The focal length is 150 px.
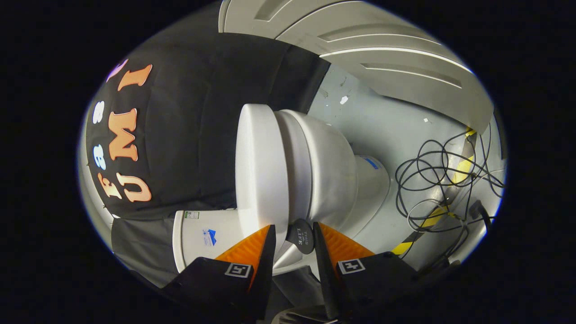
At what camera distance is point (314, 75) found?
102.8 cm

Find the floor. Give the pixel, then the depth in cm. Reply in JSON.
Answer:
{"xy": [382, 130], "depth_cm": 42.7}

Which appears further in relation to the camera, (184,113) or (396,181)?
(184,113)

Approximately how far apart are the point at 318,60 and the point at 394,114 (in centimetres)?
103.9

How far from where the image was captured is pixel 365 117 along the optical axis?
0.503 m

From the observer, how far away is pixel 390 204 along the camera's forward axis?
36.1 centimetres

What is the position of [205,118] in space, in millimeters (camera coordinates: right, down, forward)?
(-606, -372, 837)

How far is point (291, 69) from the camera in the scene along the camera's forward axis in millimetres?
923

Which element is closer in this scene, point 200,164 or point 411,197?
point 411,197

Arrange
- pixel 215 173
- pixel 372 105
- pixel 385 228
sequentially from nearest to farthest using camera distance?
pixel 385 228 < pixel 372 105 < pixel 215 173

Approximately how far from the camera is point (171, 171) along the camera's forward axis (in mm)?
864

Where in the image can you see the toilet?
(324, 175)

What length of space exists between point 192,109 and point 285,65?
0.788 meters

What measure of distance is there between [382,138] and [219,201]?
151.3 centimetres

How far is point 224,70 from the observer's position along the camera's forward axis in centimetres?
68.7

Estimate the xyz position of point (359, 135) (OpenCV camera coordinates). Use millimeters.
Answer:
(272, -136, 529)

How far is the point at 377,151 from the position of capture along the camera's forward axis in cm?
44.5

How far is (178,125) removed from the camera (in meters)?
0.737

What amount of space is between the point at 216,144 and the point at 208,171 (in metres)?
0.284
